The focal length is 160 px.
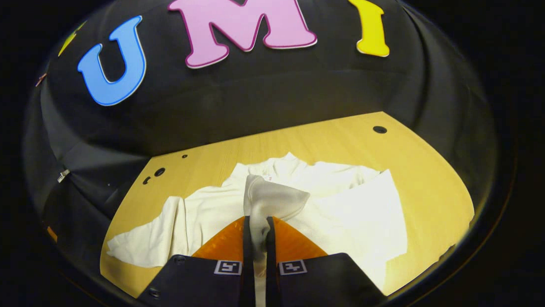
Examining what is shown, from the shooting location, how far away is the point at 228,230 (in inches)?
4.23

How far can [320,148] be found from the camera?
1.558 ft

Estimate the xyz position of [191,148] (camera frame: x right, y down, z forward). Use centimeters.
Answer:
(-33.1, -2.4, 59.3)

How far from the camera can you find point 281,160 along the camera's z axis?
0.44 meters

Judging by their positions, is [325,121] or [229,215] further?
[325,121]

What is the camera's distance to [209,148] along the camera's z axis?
575 millimetres

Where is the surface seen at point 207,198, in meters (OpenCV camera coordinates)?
(-0.162, 0.130, 0.366)

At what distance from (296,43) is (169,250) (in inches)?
26.59

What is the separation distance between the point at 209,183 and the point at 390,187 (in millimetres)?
464

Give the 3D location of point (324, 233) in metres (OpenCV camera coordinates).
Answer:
(0.095, 0.160, 0.240)

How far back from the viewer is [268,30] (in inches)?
11.98

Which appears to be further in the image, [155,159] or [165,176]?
[155,159]

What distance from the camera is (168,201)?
1.112 ft

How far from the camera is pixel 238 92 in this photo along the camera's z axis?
44.9cm

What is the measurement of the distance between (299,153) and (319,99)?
23.0cm

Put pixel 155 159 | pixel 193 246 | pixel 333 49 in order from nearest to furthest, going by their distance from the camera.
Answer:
pixel 193 246 → pixel 333 49 → pixel 155 159

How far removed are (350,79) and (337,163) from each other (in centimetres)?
34.3

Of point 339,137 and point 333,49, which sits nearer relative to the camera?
point 333,49

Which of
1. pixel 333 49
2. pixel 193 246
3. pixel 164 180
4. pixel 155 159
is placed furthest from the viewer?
pixel 155 159

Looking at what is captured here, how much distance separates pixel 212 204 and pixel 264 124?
355 mm

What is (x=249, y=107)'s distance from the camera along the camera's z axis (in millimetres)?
497

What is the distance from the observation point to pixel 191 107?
45.4 cm

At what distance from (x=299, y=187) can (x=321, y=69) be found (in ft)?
1.33
